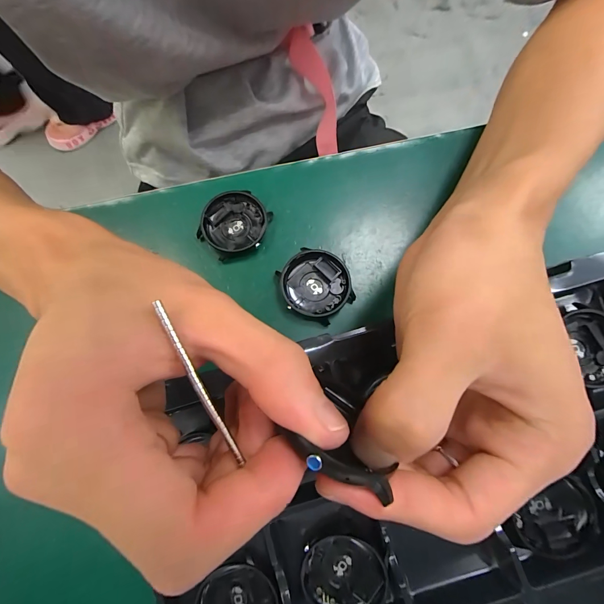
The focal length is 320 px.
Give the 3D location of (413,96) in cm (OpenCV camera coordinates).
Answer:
(43.5, -81.5, 135.6)

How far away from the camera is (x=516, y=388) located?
0.342 feet

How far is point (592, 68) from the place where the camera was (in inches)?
7.30

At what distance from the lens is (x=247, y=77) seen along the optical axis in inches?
15.25

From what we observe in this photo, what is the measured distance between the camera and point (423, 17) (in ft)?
4.60

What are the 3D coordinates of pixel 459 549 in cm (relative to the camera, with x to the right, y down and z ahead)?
(9.4, 15.1, 19.4)

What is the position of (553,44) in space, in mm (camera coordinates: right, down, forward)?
(150, -154, 213)

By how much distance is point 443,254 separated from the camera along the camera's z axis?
0.385ft

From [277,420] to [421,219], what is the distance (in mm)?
202

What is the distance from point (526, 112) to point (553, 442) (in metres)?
0.17

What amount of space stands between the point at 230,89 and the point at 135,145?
14.8 centimetres

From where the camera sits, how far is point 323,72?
400mm

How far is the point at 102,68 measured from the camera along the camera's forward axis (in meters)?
0.26

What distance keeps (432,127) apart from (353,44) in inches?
40.33

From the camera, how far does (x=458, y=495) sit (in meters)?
0.10

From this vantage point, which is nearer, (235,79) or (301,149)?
(235,79)

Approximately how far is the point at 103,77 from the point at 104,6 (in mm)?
69

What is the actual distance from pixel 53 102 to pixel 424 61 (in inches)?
54.82

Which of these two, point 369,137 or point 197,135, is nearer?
point 197,135

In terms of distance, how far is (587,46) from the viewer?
194mm

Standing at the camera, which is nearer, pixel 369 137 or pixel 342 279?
pixel 342 279

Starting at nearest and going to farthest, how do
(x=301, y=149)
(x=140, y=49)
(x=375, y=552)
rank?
(x=375, y=552)
(x=140, y=49)
(x=301, y=149)

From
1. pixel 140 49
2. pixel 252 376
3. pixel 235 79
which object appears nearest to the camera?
pixel 252 376
